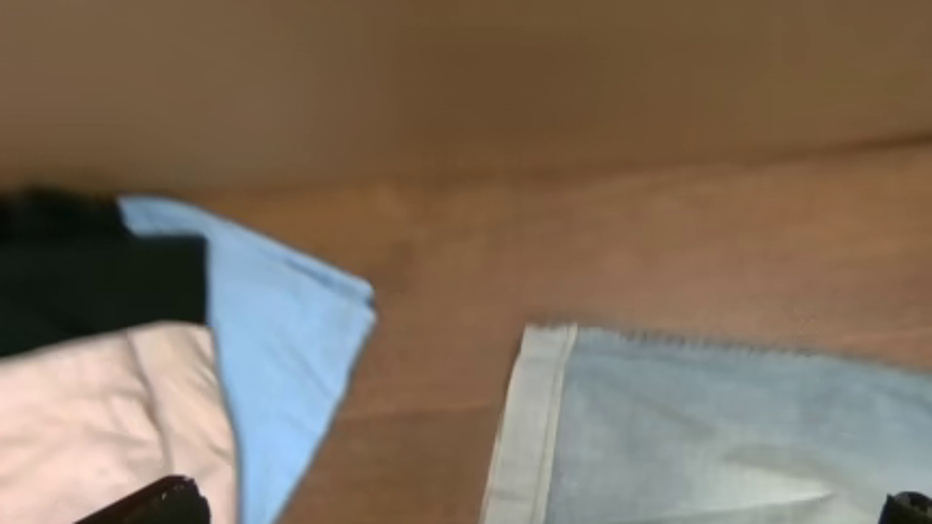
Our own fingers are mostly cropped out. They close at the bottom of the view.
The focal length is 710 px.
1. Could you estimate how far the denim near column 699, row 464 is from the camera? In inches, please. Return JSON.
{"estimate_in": 17.0}
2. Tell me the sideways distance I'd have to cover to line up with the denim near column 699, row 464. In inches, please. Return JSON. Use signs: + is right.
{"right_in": 3.7}
